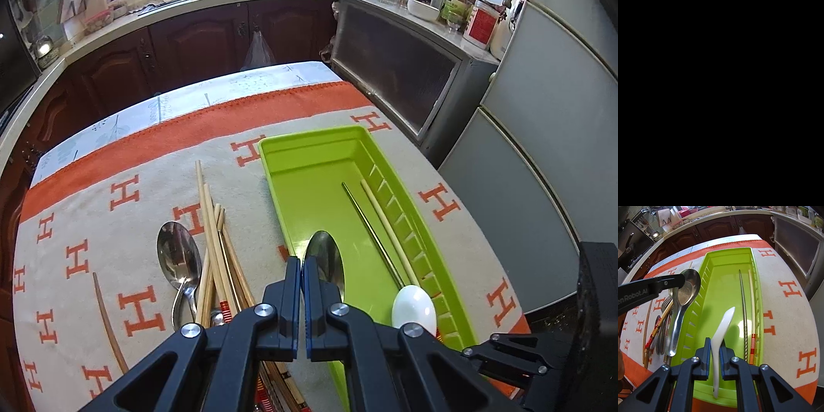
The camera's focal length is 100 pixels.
closer to camera (the point at (734, 277) vs the ivory chopstick at (752, 304)) - the ivory chopstick at (752, 304)
more remote of the point at (651, 315) and the metal chopstick at (744, 312) - the point at (651, 315)
the point at (750, 343) camera range - 5.5 inches
the point at (766, 277) camera depth - 7.8 inches
Euclidean the metal chopstick at (744, 312)–the ivory chopstick at (752, 304) - 0.8 inches
